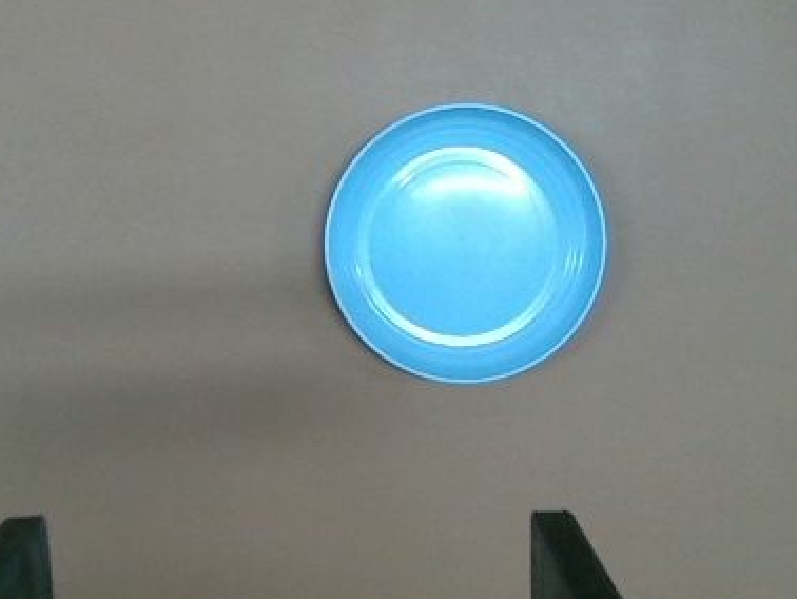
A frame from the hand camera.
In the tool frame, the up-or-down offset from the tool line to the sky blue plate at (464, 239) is 0.1 centimeters up.
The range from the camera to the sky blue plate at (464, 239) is 59.2 centimeters.
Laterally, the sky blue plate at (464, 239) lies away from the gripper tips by 10.1 centimeters to the right.
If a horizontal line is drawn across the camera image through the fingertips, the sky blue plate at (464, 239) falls above it.
